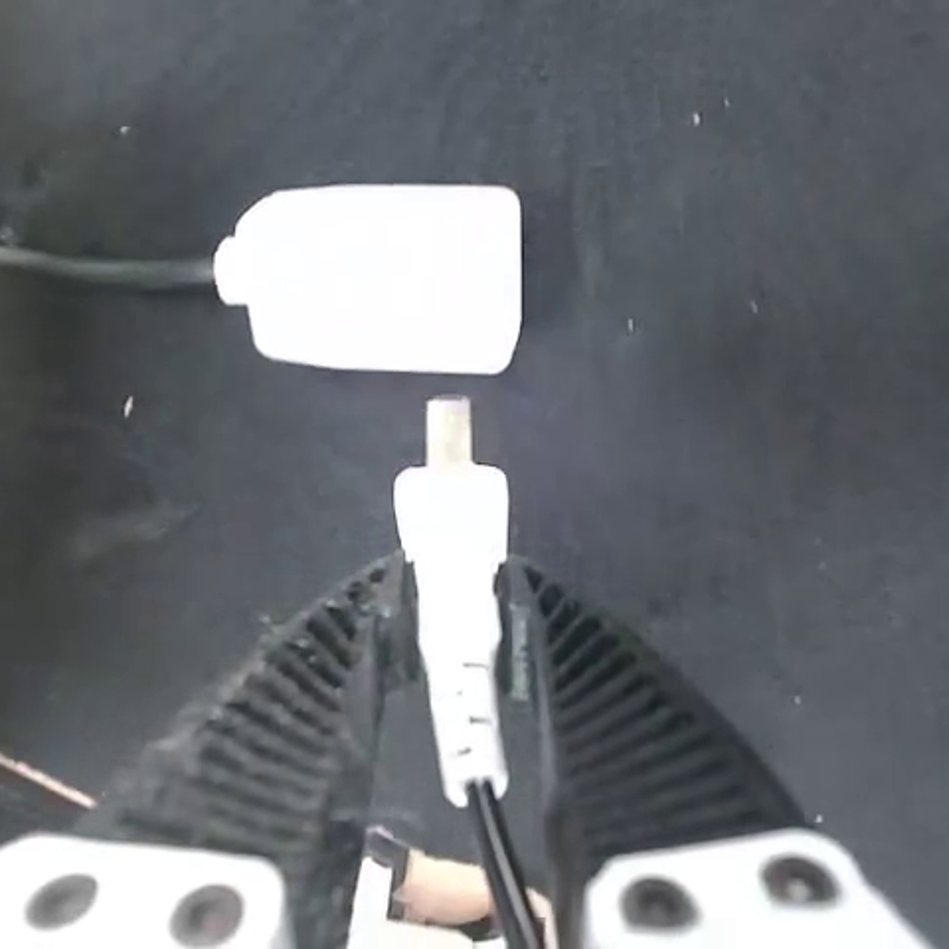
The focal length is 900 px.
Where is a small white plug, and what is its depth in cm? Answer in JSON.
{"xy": [451, 503], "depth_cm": 13.0}
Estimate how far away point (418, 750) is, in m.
0.24
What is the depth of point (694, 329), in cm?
17.3
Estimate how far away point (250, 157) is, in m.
0.16
